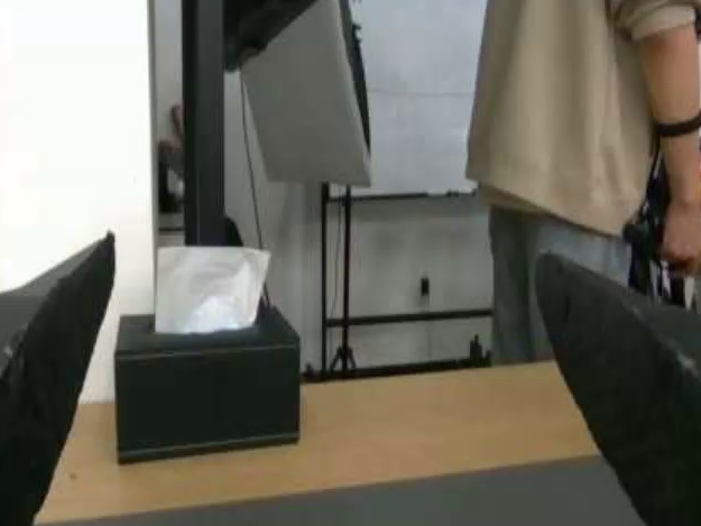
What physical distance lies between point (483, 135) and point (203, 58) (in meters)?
0.75

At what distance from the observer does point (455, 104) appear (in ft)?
9.83

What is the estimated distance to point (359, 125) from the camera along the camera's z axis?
5.804 ft

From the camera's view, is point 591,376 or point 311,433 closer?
point 591,376

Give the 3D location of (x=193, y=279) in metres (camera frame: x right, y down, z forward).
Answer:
(-0.179, 0.014, 0.606)

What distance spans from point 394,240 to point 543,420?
2.46 m

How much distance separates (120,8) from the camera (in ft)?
2.10

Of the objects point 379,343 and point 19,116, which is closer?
point 19,116

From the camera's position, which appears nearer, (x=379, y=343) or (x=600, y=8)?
(x=600, y=8)

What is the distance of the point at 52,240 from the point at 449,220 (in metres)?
2.74

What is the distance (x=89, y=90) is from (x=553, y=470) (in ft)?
2.04

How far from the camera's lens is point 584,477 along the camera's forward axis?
591mm

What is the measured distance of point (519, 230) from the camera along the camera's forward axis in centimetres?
132.2

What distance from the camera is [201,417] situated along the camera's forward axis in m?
0.59

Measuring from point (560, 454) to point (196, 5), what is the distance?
0.66m

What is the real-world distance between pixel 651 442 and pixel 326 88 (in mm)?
1721

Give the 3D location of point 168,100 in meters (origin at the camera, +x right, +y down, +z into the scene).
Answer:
(-0.913, -0.617, 2.664)

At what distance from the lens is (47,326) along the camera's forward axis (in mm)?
96

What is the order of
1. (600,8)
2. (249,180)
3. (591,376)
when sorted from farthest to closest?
(249,180) → (600,8) → (591,376)

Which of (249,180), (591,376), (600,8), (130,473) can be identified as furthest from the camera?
(249,180)

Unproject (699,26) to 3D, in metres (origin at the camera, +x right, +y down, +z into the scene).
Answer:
(0.648, -0.333, 1.112)

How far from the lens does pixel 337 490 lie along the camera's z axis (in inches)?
21.98

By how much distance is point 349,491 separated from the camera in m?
0.56
